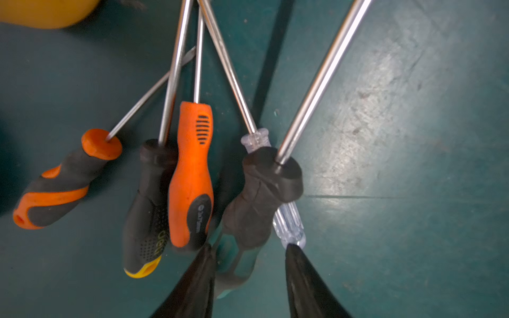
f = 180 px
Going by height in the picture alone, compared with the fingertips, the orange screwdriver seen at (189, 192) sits higher.
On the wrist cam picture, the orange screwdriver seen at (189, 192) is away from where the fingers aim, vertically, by 0.029 metres up.
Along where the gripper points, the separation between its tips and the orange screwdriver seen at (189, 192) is 0.014 metres.
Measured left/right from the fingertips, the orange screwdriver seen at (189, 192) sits 0.033 metres to the left.
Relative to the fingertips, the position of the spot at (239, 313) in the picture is lower.
